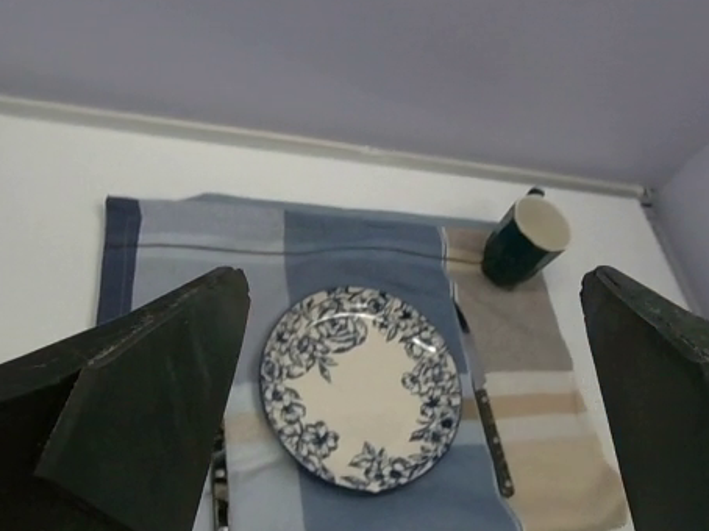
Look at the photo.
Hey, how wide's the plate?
8.3 in
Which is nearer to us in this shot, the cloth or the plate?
The cloth
